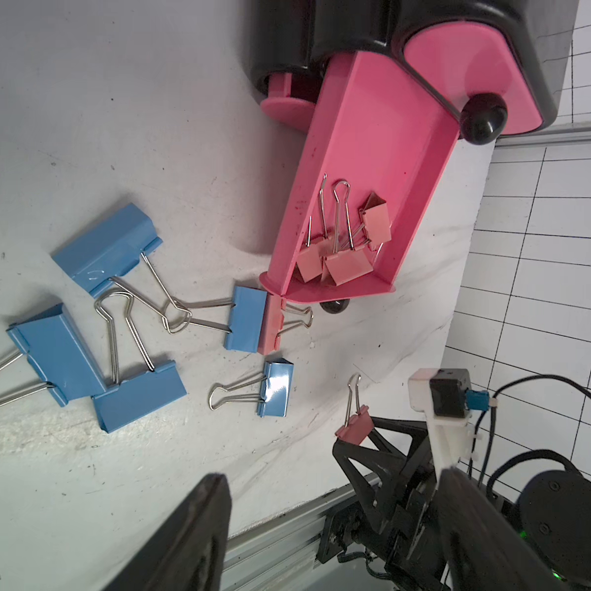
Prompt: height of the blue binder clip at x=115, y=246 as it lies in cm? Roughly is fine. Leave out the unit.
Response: 2

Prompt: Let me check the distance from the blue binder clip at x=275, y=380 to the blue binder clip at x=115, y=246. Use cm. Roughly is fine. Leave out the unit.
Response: 19

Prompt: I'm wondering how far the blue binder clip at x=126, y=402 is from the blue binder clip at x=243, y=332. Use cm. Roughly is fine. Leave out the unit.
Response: 10

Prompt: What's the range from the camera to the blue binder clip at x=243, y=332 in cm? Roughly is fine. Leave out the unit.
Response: 28

